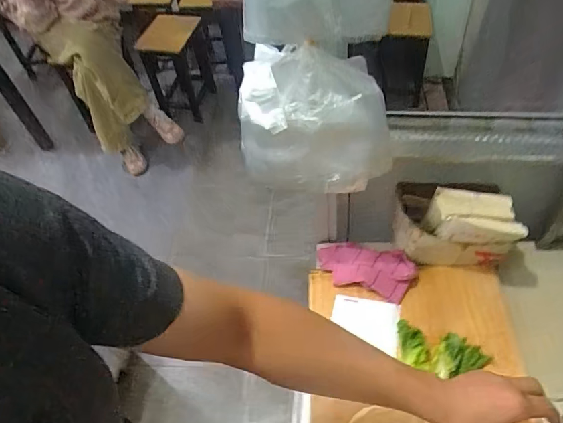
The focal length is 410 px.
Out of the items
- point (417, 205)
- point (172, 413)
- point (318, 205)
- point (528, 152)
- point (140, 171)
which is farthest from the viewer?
point (140, 171)

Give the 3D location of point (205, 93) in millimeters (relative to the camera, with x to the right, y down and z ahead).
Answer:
(-439, -694, 2580)

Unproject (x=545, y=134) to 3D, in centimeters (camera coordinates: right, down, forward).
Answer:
(42.1, -12.4, 63.2)

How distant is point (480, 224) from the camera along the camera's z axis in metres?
0.617

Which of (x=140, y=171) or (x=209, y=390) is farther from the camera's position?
(x=140, y=171)

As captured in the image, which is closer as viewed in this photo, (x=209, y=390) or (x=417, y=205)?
(x=417, y=205)

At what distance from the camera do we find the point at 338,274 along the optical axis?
721 mm

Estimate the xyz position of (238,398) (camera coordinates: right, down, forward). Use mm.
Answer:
(-148, 651, 1420)

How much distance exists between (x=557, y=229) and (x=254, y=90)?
0.585 meters

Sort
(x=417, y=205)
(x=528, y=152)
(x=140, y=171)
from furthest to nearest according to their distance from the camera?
(x=140, y=171)
(x=417, y=205)
(x=528, y=152)

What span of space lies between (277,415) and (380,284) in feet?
2.962

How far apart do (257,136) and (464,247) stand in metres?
0.389

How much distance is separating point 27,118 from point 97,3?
737 mm

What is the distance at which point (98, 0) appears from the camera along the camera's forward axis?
97.31 inches

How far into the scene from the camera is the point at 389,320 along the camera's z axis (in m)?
0.677

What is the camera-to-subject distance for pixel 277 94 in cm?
50.8

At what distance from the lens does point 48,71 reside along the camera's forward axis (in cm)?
245.8

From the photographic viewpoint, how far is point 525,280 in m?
0.698

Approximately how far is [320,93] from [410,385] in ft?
1.120

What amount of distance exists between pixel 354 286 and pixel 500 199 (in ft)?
0.908

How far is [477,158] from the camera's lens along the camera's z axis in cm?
63.8

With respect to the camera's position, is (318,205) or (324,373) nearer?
(324,373)

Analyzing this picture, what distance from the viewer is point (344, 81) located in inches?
18.91
